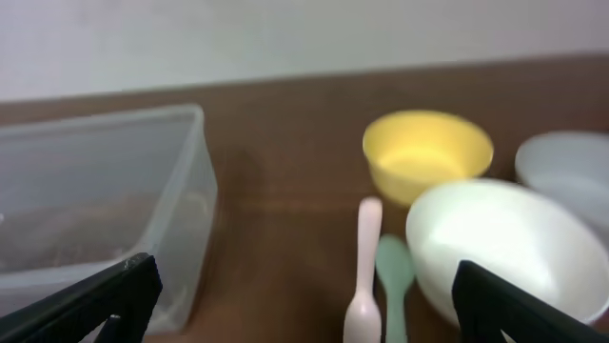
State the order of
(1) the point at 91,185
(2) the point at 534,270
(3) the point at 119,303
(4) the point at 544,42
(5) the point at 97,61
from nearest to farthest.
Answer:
(3) the point at 119,303 → (2) the point at 534,270 → (1) the point at 91,185 → (4) the point at 544,42 → (5) the point at 97,61

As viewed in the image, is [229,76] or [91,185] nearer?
[91,185]

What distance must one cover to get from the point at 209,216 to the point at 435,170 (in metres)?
0.244

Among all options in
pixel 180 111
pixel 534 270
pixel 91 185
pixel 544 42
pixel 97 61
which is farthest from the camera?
pixel 97 61

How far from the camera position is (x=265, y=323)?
225mm

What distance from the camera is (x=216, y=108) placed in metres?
0.511

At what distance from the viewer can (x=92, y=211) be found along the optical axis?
343mm

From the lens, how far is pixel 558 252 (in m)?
0.216

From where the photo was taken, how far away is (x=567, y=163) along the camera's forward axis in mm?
295

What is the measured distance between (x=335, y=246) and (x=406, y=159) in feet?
0.476

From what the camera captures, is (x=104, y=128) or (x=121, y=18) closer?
(x=104, y=128)

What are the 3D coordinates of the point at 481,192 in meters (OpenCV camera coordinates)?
(0.142, 0.018, 0.242)

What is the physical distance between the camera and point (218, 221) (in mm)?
312

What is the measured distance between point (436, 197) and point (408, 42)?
37.8 cm

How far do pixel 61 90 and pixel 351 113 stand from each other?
588 millimetres

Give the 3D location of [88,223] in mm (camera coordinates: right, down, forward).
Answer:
(-229, 57, 329)

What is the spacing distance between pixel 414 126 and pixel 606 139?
16.5cm

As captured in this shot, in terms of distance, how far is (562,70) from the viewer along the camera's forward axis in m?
0.479

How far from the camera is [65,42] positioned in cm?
55.4

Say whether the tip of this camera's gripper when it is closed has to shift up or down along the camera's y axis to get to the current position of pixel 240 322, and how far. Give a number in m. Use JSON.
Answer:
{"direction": "down", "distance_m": 0.078}

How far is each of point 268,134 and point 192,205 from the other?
7.58 inches

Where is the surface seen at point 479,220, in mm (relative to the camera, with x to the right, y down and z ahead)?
(144, 41, 249)

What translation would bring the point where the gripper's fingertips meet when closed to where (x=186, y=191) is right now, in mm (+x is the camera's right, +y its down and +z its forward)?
(-87, -19, 141)

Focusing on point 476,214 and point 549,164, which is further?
point 549,164

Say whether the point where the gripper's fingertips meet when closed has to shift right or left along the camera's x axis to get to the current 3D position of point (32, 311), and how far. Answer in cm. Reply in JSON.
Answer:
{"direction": "left", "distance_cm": 5.6}

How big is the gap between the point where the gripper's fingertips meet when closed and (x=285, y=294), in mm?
160

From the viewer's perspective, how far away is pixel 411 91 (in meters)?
0.478
